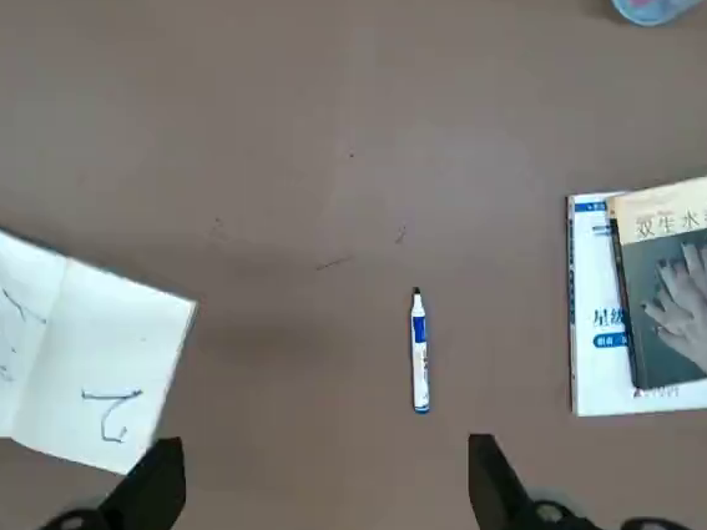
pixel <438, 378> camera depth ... 52.5 cm
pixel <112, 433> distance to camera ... 52.1 cm
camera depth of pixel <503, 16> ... 48.9 cm
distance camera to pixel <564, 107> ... 49.7 cm
